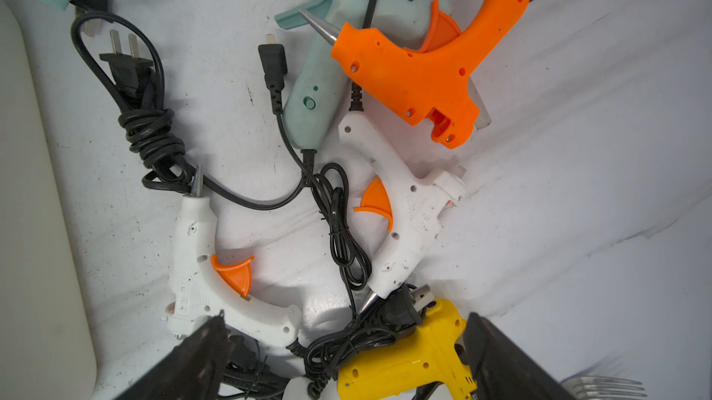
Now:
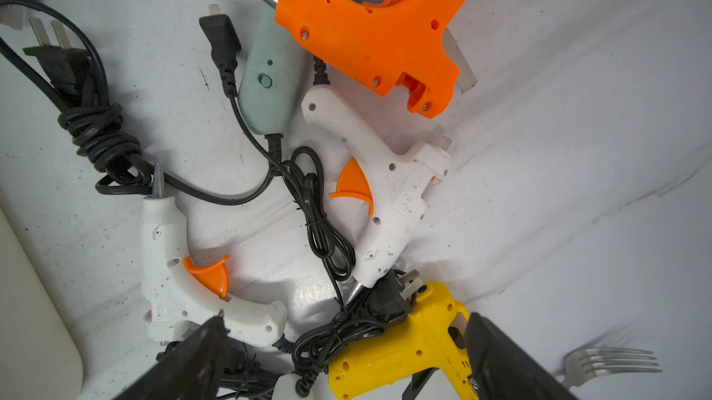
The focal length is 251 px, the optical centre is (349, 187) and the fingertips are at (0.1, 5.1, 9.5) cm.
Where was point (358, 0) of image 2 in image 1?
[400, 45]
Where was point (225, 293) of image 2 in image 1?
[246, 292]
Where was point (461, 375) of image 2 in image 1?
[464, 390]
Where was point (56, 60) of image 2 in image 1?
[125, 67]
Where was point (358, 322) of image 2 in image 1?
[371, 331]
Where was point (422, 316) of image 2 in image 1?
[431, 329]
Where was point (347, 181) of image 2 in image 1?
[371, 197]
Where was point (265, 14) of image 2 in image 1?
[316, 47]
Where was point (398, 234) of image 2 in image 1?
[414, 249]
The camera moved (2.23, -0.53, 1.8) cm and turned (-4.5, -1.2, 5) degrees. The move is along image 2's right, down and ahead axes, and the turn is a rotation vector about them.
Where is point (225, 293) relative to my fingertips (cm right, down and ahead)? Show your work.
Same point in image 1: (246, 292)
Lens distortion: small
With the camera's turn undone = (246, 292) rotated by (4.5, 1.2, -5) degrees = (263, 277)
Disparity in x = 263 − 225 = 38 px
Pixels from centre = 263 − 349 = -86 px
Depth = (focal length × move right − pixels from centre × move ahead) ÷ disparity = (251 × 2.23 − (-86) × 1.8) ÷ 38 = (559.73 − (-154.8)) ÷ 38 = 714.53 ÷ 38 = 18.8 cm
Right of the camera ≈ -9.3 cm
Down from the camera ≈ 7.4 cm
From the fingertips = (right, down, depth) − fingertips = (-9.3, 7.4, 18.8) − (0.1, 5.1, 9.5) = (-9.4, 2.3, 9.3) cm
Between the fingers? no
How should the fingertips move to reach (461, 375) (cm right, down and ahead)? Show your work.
Same point in image 1: (464, 390)
Lens distortion: small
With the camera's turn undone = (464, 390) rotated by (4.5, 1.2, -5) degrees = (479, 351)
Disparity in y = 351 − 375 = -24 px
Pixels from centre = 351 − 187 = 164 px
Depth = (focal length × move down − pixels from centre × move ahead) ÷ disparity = (251 × (-0.53) − 164 × 1.8) ÷ (-24) = (-133.03 − 295.2) ÷ (-24) = -428.23 ÷ (-24) = 17.8 cm
Right of the camera ≈ 8.0 cm
Down from the camera ≈ 12.4 cm
From the fingertips = (right, down, depth) − fingertips = (8.0, 12.4, 17.8) − (0.1, 5.1, 9.5) = (7.9, 7.3, 8.3) cm
Between the fingers? no
